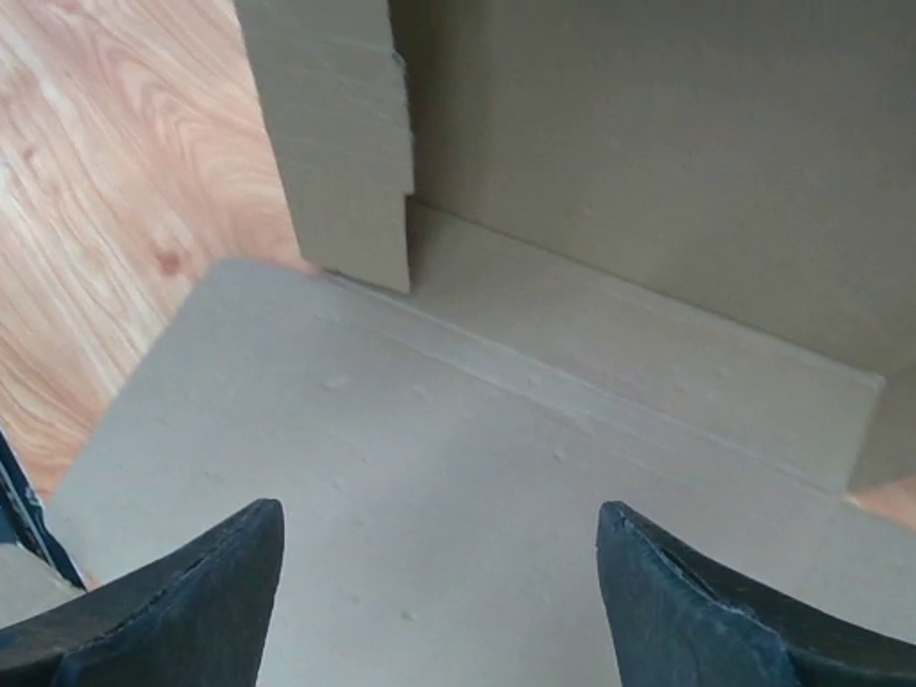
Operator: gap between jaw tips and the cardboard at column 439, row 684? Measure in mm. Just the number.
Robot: 151
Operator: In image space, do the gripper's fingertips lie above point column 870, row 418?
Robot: no
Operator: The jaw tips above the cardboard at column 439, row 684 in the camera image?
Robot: yes
